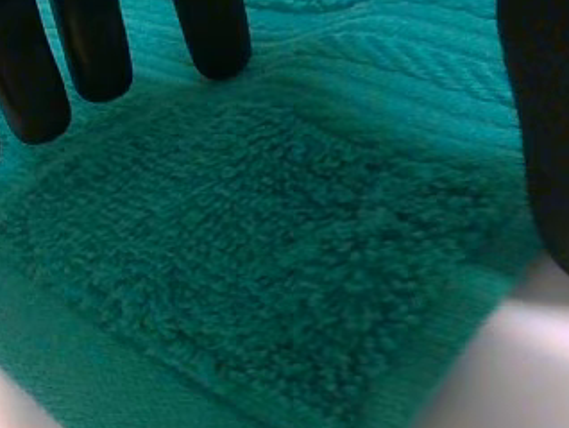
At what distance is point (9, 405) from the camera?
0.374 ft

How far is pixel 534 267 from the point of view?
0.103 m

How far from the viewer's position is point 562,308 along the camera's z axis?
0.318 ft

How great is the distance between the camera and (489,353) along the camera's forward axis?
0.313 ft

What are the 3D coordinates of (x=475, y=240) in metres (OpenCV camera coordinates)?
(0.028, 0.004, 0.109)

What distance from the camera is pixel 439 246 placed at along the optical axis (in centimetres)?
10.9

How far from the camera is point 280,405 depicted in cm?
9.7

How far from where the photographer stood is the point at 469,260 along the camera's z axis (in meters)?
0.108

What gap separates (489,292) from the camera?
0.335ft

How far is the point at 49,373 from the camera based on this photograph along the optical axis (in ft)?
0.369

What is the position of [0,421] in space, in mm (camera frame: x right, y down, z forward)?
(-48, 35, 113)

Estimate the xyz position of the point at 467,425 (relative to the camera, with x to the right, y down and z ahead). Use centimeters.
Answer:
(2.2, 2.6, 8.9)
